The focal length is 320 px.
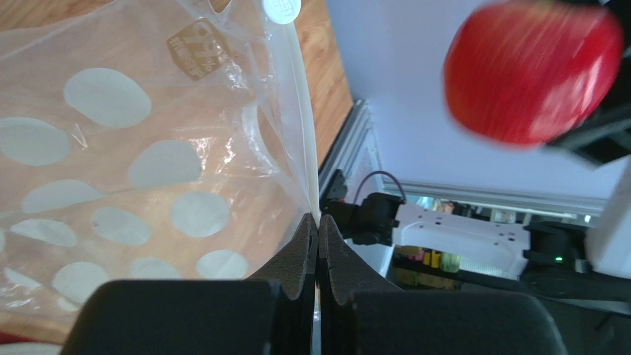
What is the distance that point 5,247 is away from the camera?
21.5 cm

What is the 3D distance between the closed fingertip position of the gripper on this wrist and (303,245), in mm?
47

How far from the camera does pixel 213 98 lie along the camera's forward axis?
0.32 m

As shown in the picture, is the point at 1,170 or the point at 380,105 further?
the point at 380,105

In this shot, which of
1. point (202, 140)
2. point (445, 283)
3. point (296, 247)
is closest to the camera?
point (296, 247)

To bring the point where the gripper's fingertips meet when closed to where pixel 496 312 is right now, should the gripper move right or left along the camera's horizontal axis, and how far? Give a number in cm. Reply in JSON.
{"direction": "right", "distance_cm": 1.8}

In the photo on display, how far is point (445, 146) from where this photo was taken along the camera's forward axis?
80.2 centimetres

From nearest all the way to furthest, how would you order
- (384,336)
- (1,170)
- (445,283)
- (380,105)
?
(384,336), (1,170), (380,105), (445,283)

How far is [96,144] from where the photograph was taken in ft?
0.84

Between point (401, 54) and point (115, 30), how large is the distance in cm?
53.3

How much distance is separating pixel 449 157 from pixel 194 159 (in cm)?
68.6

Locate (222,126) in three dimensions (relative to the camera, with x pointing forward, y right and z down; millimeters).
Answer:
(326, -100, -55)

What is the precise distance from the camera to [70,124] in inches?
9.43

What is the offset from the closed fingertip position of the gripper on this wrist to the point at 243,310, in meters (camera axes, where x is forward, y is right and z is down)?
(-0.118, -0.007, -0.006)

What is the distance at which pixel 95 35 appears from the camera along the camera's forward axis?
9.82 inches

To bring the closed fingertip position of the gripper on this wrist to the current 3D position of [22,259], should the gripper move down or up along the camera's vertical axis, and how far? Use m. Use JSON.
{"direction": "down", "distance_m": 0.037}

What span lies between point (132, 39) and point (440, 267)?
4441 millimetres

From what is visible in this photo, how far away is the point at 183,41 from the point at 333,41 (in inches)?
14.11

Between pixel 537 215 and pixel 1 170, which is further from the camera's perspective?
pixel 537 215

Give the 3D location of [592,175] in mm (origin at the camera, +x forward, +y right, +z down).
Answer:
(715, 616, -12)

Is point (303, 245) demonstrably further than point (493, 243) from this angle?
No

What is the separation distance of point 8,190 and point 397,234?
18.46 inches

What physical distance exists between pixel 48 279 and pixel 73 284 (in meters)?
0.02

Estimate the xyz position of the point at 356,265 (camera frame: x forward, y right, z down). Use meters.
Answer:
(0.087, 0.010, 0.023)

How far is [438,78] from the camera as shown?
0.67 meters

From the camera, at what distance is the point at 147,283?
0.03 m

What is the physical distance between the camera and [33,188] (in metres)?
0.23
